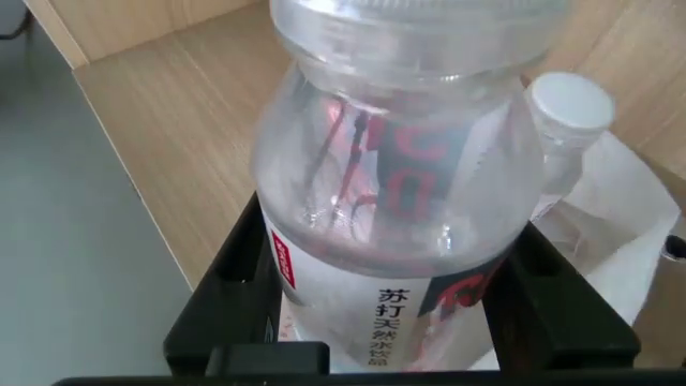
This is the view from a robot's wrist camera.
The spot at <132, 239> — depth in mm? Answer: 975 mm.
What is the distance between the camera and the spot at <180, 241> in mm? Answer: 302 mm.
Camera-to-spot at <253, 69> range in mm? Answer: 429 mm.
Is the distance from the camera to the spot at <139, 295> smaller than the distance from the camera to the spot at <248, 127>? Answer: No.
Range to the spot at <98, 296> in mm? Answer: 888 mm.
What's the depth of the spot at <236, 204> in this frame in mm? Answer: 325 mm.
